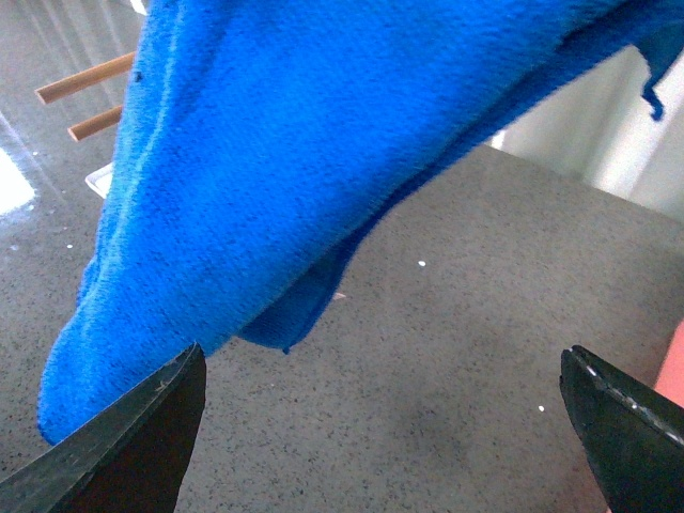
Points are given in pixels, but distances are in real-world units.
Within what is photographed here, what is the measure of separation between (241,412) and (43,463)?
29.7 cm

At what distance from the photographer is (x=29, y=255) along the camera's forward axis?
1.560 feet

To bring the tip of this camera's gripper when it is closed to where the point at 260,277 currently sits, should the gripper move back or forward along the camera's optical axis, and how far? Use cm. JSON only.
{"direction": "forward", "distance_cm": 2.0}

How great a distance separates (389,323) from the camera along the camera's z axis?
1.288 ft

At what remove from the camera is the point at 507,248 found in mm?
448

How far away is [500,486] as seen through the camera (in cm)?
29.6

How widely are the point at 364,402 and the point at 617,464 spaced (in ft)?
0.896

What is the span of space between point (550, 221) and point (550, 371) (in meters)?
0.191

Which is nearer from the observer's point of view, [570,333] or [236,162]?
[236,162]

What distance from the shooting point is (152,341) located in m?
0.129

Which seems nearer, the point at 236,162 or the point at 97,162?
the point at 236,162

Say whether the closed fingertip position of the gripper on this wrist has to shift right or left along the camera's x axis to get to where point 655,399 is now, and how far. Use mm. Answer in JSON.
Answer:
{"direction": "right", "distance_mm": 51}

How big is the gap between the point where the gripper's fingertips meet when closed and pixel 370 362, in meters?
0.274

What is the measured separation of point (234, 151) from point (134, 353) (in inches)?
2.74

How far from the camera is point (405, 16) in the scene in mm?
95

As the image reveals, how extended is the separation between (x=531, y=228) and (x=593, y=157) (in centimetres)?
13.8

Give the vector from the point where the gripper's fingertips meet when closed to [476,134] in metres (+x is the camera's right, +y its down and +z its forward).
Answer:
(0.025, -0.054, 0.004)

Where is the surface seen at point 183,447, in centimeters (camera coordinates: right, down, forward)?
(-3.3, 3.8, 8.8)

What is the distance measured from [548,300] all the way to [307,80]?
1.201ft

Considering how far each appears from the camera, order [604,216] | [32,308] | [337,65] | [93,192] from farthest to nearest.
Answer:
[93,192], [604,216], [32,308], [337,65]

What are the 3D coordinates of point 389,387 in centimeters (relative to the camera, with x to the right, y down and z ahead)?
(3.9, 10.4, 35.1)

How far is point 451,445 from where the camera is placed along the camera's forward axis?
31.7 centimetres

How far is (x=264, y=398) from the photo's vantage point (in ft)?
1.149

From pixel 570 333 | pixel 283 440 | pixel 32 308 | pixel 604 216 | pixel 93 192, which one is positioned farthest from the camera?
pixel 93 192

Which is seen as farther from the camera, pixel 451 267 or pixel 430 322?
pixel 451 267

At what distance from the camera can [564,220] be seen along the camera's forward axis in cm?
47.3

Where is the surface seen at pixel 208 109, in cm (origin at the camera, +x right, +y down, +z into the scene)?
(-3.8, -4.3, 12.0)
